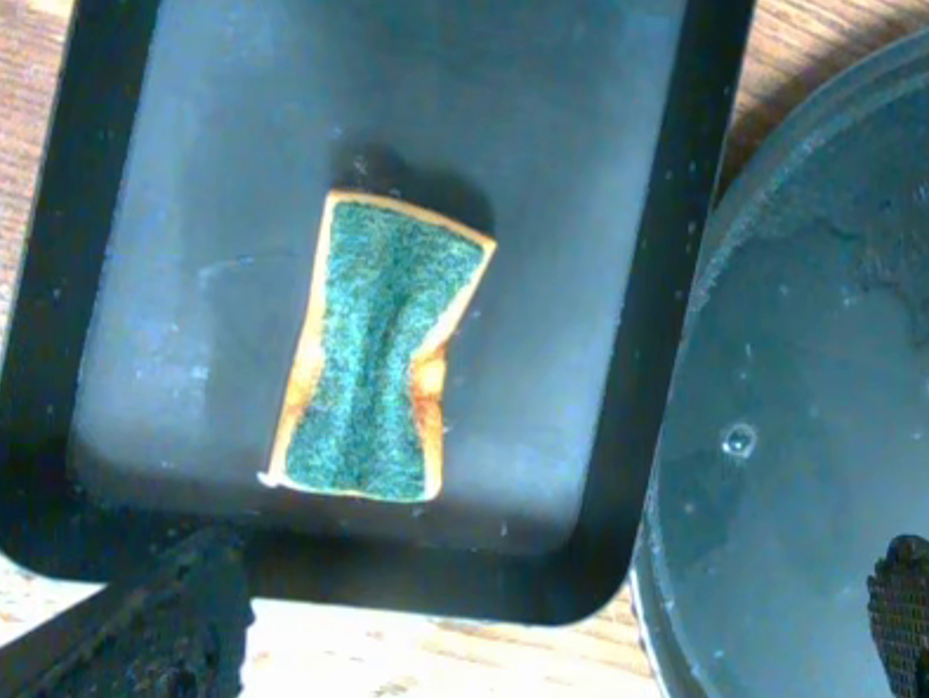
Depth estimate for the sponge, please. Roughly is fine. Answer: 24 cm
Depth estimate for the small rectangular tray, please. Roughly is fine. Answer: 26 cm
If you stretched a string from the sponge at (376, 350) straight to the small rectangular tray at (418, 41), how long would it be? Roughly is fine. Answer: 11 cm
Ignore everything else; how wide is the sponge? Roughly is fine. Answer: 5 cm
